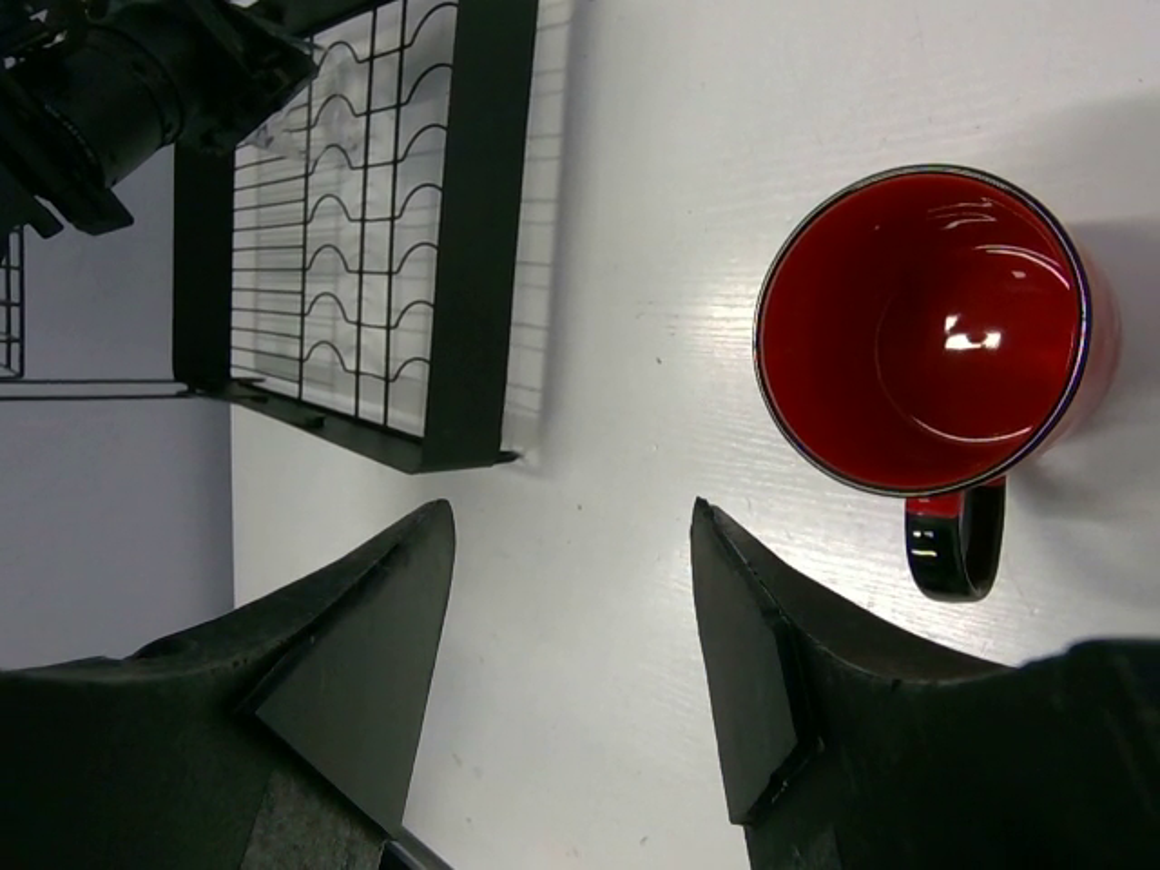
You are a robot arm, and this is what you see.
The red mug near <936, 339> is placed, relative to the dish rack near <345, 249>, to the right in this shot.
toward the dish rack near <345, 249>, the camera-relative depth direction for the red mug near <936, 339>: farther
